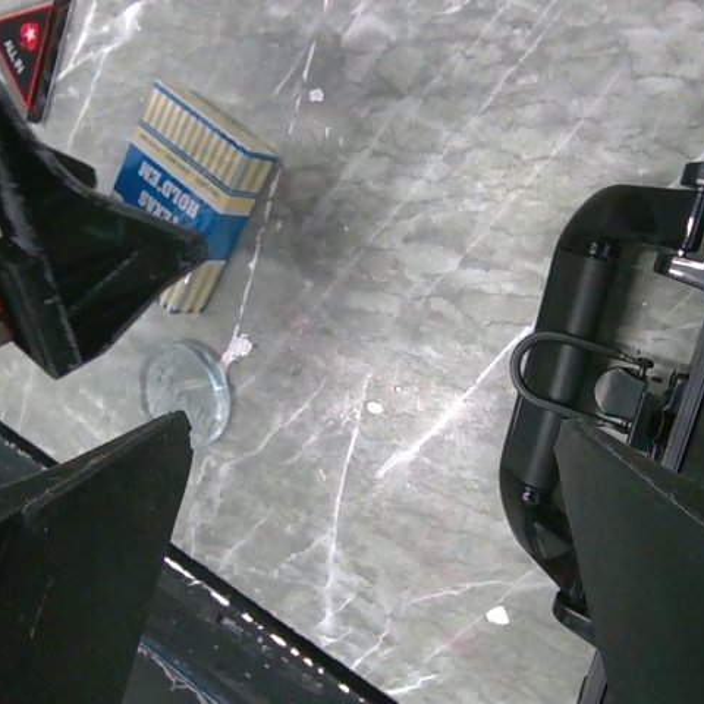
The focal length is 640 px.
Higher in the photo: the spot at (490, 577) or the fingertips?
The fingertips are higher in the photo.
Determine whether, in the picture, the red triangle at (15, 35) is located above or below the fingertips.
In the picture, the red triangle at (15, 35) is above the fingertips.
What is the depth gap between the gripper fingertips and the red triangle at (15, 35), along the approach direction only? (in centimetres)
The red triangle at (15, 35): 27.6 cm.
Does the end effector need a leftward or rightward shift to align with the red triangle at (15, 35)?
The red triangle at (15, 35)? left.
